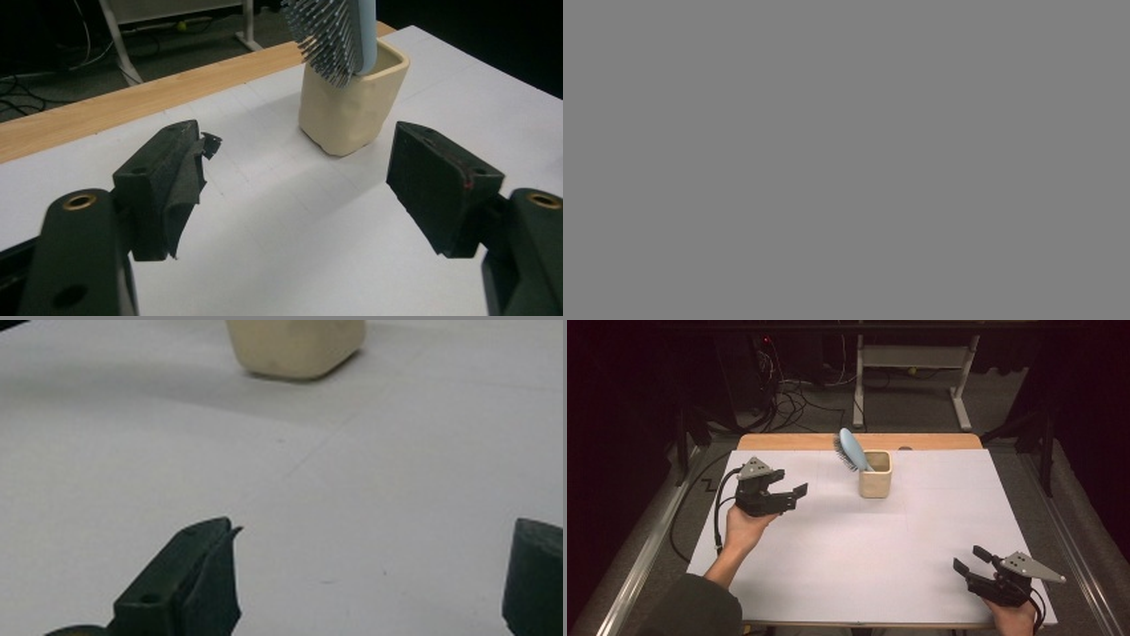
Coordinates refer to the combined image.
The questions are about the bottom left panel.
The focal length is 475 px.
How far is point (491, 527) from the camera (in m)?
0.19
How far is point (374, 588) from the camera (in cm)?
17.5
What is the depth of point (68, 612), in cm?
18.7
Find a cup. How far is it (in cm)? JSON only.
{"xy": [293, 320], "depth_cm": 29.3}
